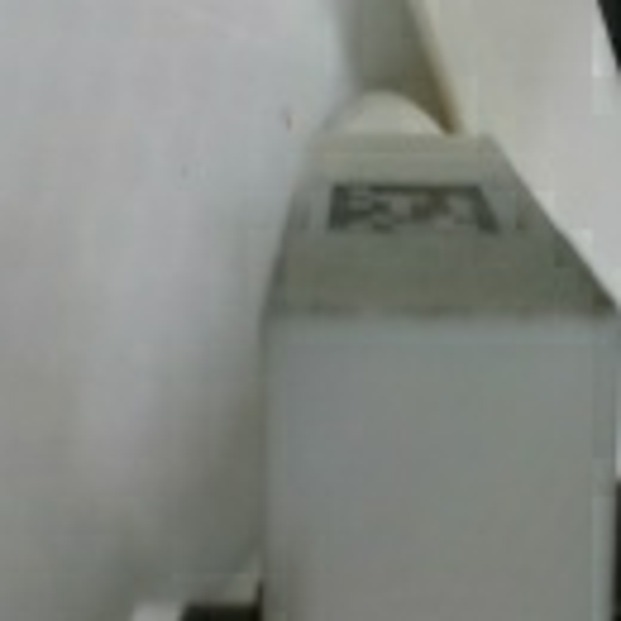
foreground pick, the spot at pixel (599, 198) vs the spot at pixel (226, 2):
The spot at pixel (599, 198).
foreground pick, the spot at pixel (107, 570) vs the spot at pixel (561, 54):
The spot at pixel (561, 54).
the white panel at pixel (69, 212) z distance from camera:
161mm.
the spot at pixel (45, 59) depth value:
157mm.
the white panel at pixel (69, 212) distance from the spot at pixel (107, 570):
45mm.
